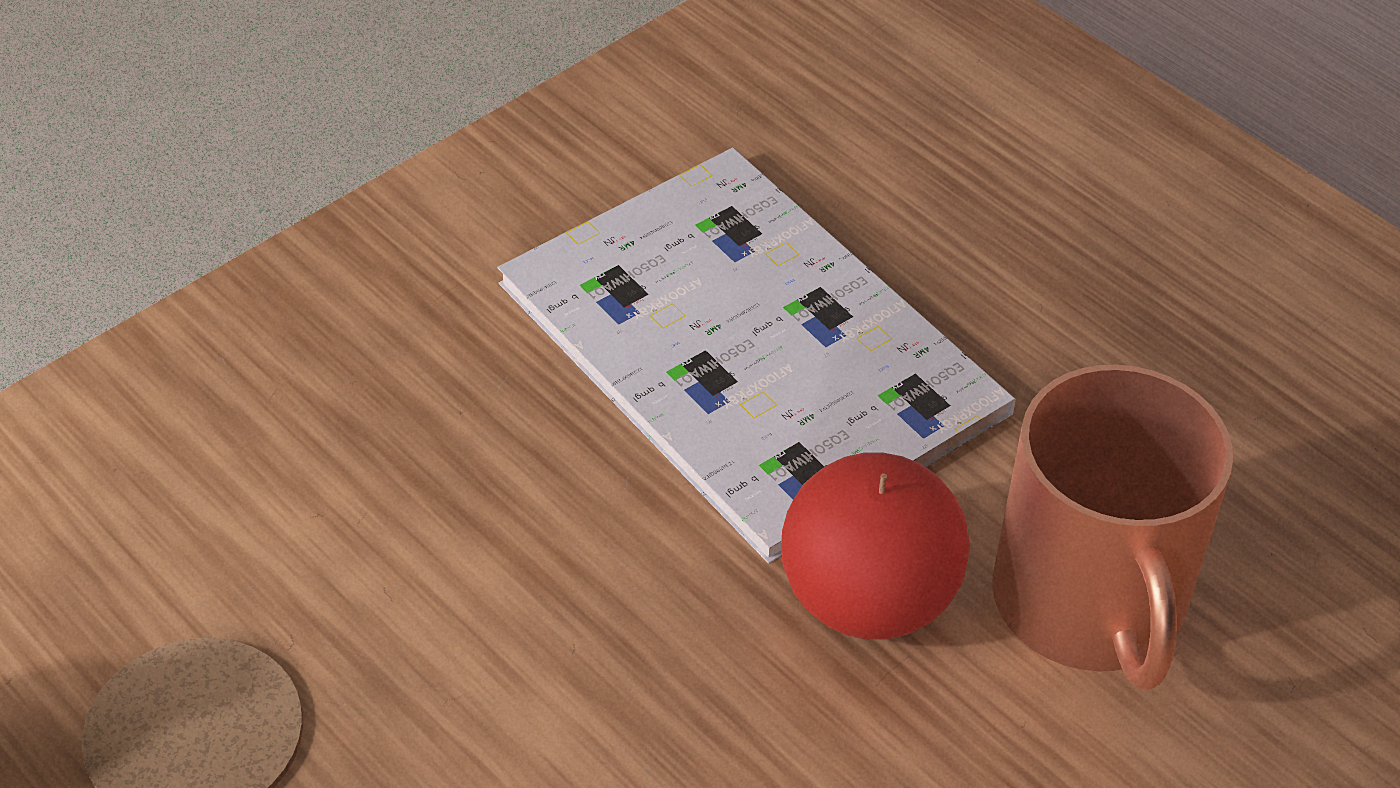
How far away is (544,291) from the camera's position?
103.9cm

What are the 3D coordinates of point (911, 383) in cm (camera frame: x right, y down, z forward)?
(9.8, -0.5, 100.3)

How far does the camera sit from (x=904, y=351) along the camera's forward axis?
1.02 metres

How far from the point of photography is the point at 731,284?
3.424 feet

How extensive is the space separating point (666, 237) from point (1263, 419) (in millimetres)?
297

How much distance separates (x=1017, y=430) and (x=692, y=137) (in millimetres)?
248

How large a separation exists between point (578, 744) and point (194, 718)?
0.16 meters

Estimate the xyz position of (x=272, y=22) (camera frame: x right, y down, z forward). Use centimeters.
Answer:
(-51.7, -44.9, 262.6)

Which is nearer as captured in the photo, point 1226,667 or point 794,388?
point 1226,667

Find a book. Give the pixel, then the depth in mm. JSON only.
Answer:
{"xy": [749, 341], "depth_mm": 1019}

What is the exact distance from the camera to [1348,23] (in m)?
1.05

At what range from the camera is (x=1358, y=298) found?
106.0 centimetres

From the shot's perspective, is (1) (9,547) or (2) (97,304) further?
(2) (97,304)

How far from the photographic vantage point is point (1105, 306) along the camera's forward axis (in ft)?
3.46

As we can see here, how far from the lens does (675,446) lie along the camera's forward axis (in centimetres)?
97.6

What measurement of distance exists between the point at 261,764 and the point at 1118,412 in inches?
15.01

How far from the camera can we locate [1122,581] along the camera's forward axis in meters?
0.87

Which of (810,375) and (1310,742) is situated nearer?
(1310,742)
